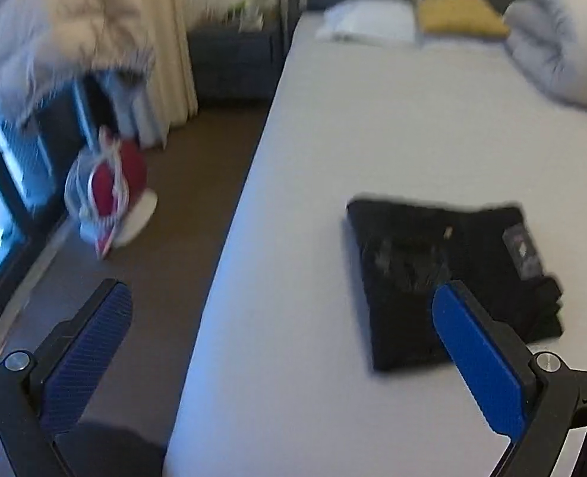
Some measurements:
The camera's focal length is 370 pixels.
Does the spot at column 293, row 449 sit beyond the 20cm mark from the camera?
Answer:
Yes
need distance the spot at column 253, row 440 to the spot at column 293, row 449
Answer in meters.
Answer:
Somewhere around 0.043m.
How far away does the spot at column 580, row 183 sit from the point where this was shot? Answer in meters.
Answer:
0.638m from the camera.
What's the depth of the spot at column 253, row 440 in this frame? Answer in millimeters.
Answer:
That's 349mm.
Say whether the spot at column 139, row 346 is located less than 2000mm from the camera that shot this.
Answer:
Yes
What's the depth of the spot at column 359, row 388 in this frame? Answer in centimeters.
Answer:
Estimated at 38.9cm.
